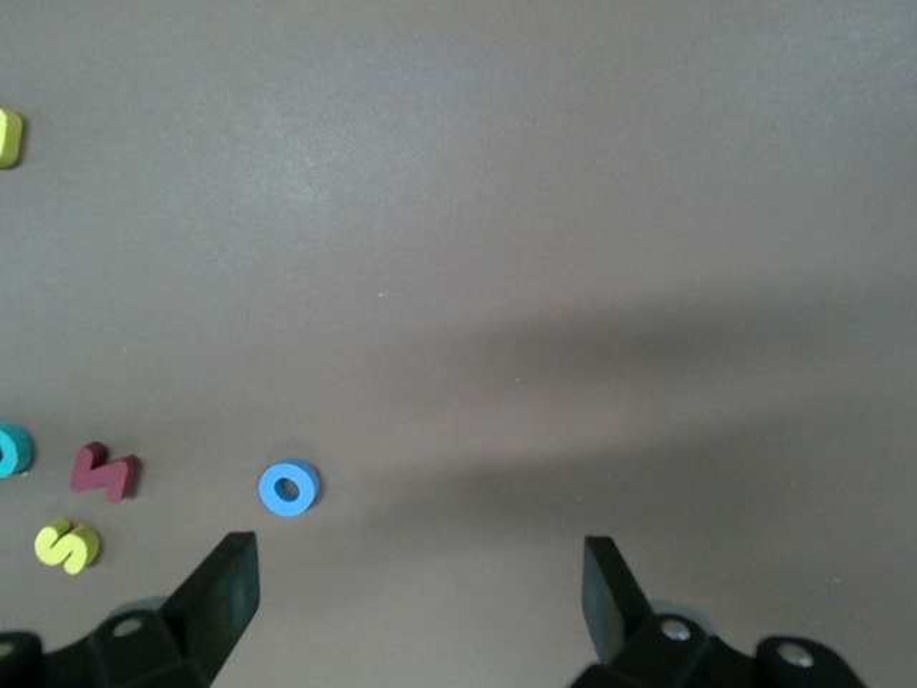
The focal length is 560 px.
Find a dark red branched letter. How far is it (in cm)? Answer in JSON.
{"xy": [108, 470], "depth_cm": 24.6}
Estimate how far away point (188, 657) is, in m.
0.11
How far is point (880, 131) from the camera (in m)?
0.21
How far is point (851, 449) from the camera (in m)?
0.24
